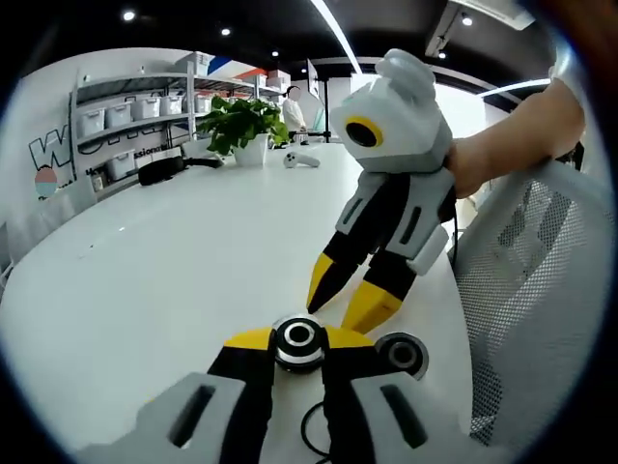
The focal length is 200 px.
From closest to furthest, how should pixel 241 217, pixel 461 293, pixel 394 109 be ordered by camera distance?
pixel 394 109 → pixel 461 293 → pixel 241 217

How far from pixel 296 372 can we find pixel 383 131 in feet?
0.532

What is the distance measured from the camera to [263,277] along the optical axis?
0.653ft

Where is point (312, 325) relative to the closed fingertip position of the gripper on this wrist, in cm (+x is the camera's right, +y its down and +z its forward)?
(0.1, 0.2, 1.2)

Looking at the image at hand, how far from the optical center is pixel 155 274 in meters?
0.195

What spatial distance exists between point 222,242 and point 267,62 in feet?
16.656

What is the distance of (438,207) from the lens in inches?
3.92

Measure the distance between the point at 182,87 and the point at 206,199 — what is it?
2931 mm

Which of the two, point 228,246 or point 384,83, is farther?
point 228,246

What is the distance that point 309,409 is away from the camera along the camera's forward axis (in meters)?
0.090

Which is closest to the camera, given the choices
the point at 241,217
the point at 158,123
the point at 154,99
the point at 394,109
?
the point at 394,109

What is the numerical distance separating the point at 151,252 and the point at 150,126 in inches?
98.60

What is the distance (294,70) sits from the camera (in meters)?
4.141

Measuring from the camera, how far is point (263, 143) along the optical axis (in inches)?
28.41

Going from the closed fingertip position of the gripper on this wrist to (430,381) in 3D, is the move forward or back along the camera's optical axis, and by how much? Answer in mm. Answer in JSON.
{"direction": "back", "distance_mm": 22}

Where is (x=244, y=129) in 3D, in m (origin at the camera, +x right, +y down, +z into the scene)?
(-0.218, -0.385, 0.646)

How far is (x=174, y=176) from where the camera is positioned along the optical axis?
747mm

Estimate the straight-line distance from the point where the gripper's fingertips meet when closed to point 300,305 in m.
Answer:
0.053

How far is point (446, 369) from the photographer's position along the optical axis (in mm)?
98

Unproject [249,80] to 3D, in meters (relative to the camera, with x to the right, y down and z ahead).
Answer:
(-1.015, -2.836, 2.854)

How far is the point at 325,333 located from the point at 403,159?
0.381ft

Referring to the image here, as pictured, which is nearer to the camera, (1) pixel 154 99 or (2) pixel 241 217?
(2) pixel 241 217

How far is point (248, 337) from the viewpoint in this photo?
93mm

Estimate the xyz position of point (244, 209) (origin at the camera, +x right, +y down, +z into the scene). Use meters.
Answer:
(-0.110, -0.048, 0.361)

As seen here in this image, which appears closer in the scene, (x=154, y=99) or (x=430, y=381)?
(x=430, y=381)

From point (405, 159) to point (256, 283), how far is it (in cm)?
16.7

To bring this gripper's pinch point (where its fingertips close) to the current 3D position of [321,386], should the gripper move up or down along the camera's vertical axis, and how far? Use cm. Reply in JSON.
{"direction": "down", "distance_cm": 3.8}
